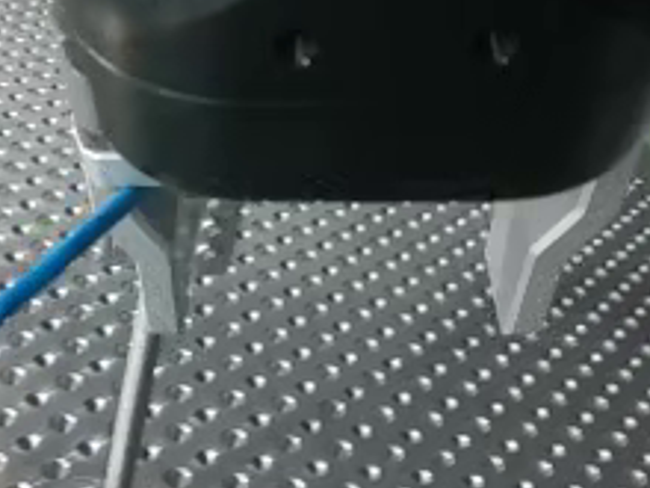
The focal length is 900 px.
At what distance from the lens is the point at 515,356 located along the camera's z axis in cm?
40.1

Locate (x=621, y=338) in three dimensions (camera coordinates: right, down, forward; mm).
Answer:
(141, 45, 435)

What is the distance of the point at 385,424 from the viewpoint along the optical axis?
345mm

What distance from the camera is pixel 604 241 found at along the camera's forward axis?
508 millimetres

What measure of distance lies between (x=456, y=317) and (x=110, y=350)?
0.161 metres

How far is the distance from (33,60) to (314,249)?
0.705 ft

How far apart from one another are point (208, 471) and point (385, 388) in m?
0.088

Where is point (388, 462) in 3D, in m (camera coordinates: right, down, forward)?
(0.023, 0.080, 0.329)

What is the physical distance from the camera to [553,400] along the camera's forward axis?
38.7 centimetres

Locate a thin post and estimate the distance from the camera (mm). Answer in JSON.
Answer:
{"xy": [128, 436], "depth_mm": 250}

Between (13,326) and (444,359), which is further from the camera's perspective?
(444,359)

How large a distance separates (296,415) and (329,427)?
0.042 ft

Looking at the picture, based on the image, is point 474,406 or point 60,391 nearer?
point 60,391

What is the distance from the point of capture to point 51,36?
54.6cm

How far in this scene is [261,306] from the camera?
38.4 centimetres

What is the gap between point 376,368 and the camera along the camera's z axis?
369mm

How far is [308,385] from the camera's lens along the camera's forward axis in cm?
35.2

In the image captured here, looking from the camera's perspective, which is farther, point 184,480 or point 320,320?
point 320,320
